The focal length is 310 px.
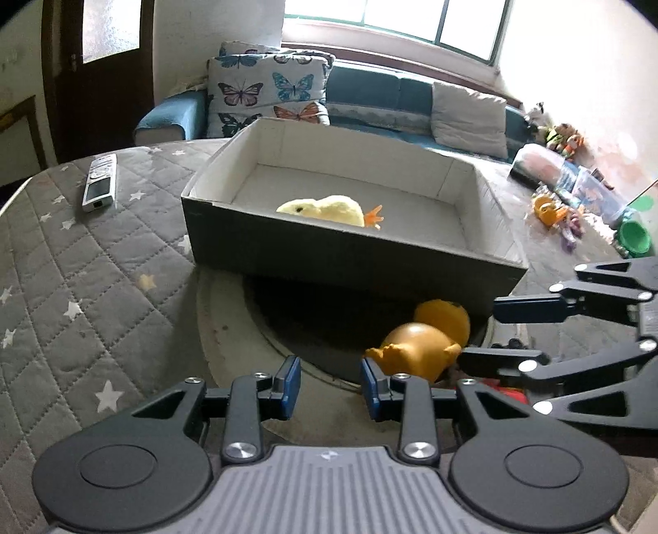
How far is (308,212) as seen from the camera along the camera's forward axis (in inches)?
8.93

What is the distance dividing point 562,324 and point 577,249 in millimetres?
238

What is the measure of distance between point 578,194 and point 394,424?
2107mm

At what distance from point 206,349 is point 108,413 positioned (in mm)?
88

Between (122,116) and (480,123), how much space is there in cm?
243.7

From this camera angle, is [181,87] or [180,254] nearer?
[180,254]

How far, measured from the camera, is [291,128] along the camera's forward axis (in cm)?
32.8

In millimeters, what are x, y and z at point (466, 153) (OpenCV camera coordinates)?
(849, -856, 1653)

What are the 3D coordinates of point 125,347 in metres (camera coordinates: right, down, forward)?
(-0.153, 0.043, 0.187)

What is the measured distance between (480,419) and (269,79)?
1.606m

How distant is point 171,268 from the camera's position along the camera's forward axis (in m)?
0.247

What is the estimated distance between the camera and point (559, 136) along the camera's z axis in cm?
160.8

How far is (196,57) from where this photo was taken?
1.264 meters

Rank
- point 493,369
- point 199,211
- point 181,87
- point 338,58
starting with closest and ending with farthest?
point 493,369, point 199,211, point 181,87, point 338,58

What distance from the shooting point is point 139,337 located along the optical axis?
0.195 m

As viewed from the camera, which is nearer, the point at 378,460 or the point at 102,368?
the point at 378,460

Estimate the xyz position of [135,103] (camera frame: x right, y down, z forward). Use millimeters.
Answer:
(-1301, -1240, 1439)

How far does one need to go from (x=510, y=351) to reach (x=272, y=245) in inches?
6.79

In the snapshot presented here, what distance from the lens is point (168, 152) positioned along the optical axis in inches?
16.07

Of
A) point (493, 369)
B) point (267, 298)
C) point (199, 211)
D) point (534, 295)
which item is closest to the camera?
point (493, 369)

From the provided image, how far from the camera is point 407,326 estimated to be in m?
0.184

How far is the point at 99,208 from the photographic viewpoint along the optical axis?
0.293 m

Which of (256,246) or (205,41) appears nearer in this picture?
(256,246)
